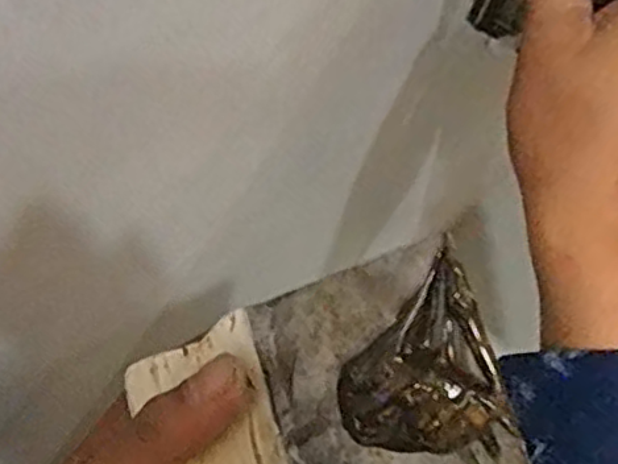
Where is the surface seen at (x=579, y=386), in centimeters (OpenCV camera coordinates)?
(10.1, 6.1, 30.8)

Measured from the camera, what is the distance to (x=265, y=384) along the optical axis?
0.668 feet

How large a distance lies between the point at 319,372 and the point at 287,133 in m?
0.200

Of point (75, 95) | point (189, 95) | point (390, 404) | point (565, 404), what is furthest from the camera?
point (565, 404)

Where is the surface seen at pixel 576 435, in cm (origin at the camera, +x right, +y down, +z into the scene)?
(10.0, 7.9, 30.6)

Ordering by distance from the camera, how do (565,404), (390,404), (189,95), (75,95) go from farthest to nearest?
(565,404)
(189,95)
(75,95)
(390,404)

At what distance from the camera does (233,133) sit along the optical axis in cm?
32.9

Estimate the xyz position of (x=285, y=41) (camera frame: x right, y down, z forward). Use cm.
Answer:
(-1.1, -7.7, 31.1)

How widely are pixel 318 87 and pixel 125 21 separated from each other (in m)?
0.162

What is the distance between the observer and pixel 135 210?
11.75 inches

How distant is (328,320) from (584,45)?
177mm

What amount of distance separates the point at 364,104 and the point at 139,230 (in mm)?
173

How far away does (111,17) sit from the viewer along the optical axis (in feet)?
0.690

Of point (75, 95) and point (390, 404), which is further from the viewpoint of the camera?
point (75, 95)

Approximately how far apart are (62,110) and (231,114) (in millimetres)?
103

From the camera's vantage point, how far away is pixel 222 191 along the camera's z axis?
362mm

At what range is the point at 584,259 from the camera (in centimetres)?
31.3

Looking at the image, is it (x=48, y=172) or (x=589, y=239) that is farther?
(x=589, y=239)

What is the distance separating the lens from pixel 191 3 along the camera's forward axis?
238mm

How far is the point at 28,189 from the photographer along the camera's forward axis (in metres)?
0.229

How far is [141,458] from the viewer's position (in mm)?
194

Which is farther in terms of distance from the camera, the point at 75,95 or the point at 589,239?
the point at 589,239

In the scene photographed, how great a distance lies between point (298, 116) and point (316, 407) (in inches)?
8.04
